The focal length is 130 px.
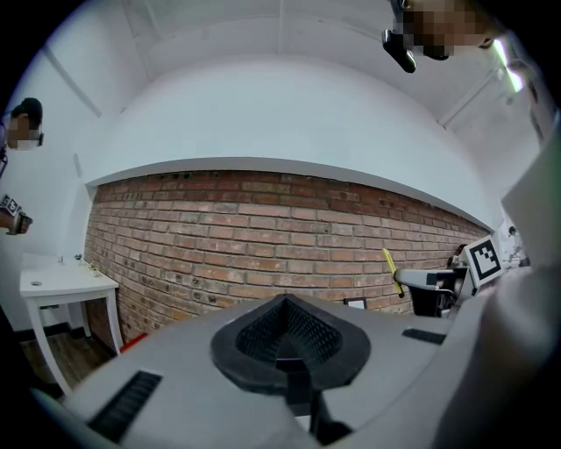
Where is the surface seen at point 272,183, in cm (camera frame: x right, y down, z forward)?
(-4.6, -19.8, 61.0)

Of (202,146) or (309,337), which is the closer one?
(309,337)

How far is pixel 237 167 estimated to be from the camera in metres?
0.543

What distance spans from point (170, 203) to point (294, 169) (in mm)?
654

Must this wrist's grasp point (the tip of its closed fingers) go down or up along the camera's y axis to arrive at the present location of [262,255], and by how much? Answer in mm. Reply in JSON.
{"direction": "down", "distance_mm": 73}

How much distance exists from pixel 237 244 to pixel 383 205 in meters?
0.774

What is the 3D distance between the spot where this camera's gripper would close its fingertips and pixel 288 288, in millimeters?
455

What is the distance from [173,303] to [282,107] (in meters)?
1.115

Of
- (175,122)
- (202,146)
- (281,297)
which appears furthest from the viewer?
(175,122)

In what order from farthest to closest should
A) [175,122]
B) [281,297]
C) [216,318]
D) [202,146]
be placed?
[175,122] → [202,146] → [281,297] → [216,318]

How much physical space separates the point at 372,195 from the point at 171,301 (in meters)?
1.154

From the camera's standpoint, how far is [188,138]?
0.492 m

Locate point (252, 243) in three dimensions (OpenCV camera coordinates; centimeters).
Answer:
(-12.3, 7.7, 54.9)

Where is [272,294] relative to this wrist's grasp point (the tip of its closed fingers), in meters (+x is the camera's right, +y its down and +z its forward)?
(-0.048, 0.230, 0.396)

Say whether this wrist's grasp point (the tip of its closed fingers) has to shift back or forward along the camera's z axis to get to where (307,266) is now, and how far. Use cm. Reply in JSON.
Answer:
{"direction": "forward", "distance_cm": 42.7}

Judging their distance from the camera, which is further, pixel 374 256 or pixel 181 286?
pixel 374 256

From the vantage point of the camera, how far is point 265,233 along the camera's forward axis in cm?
55.9

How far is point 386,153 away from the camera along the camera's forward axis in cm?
52.5

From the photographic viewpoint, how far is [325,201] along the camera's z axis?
60.4 centimetres

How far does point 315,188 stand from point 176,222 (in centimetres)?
70.2

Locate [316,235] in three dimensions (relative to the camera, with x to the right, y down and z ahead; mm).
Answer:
(150, 45, 568)

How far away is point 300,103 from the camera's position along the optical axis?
563mm

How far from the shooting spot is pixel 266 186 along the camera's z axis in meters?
0.606

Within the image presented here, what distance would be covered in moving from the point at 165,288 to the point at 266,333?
0.715 m

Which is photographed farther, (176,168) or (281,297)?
(176,168)

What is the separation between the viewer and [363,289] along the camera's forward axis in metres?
0.521

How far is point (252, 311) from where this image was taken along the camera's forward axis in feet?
0.266
